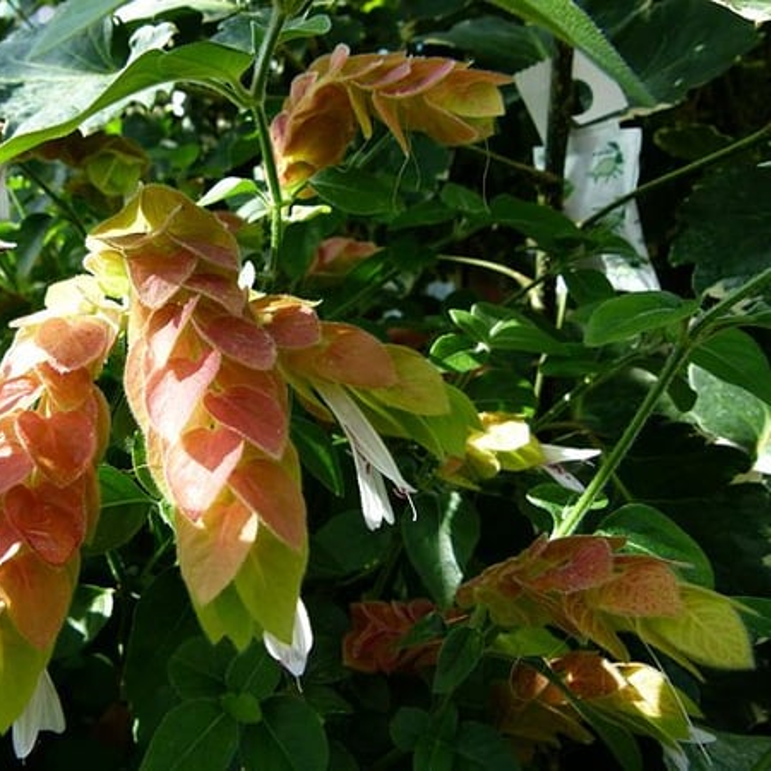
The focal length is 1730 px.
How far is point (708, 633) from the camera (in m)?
0.278
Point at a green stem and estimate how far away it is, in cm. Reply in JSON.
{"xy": [624, 441], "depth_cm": 29.7}
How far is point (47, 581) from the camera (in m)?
0.254
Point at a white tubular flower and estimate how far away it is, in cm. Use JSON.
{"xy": [365, 456], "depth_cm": 27.8}
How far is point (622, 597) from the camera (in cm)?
27.6
